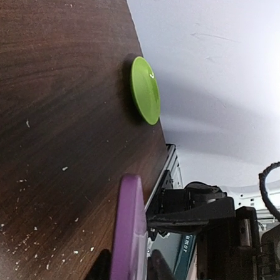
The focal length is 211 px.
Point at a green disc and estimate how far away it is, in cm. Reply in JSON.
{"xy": [146, 89], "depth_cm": 45.9}
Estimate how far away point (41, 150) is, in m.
0.204
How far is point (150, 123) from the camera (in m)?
0.433
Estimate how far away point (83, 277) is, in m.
0.234
